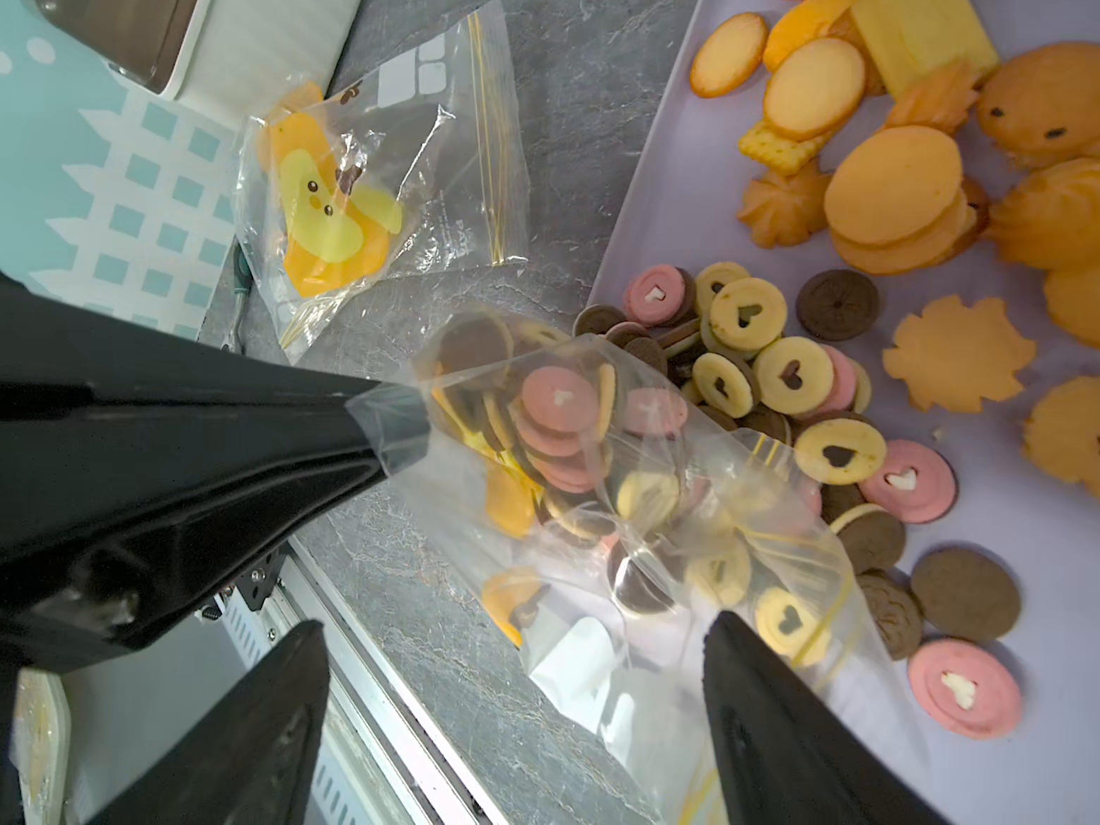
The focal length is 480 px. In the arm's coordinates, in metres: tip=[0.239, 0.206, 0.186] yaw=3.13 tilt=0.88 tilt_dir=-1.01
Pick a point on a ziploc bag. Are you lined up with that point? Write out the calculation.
Ziploc bag: at (380, 177)
Where the gripper would land, going straight down: (705, 572)
Error right in the picture ≈ -0.196 m
Error up in the picture ≈ 0.252 m
Picture right, in the arm's axes = (cos(yaw), sin(yaw)) = (cos(3.13), sin(3.13)) = (-1.000, 0.012)
Picture up, in the arm's axes = (-sin(yaw), cos(yaw)) = (-0.012, -1.000)
Move = error right * picture right + error up * picture up = -0.196 * (-1.000, 0.012) + 0.252 * (-0.012, -1.000) = (0.193, -0.254) m
New position = tip + move = (0.239, 0.206) + (0.193, -0.254) = (0.432, -0.048) m
Distance to move = sqrt(0.193^2 + (-0.254)^2) = 0.319 m
Lined up (within 0.02 m)? 0.319 >= 0.02, so no
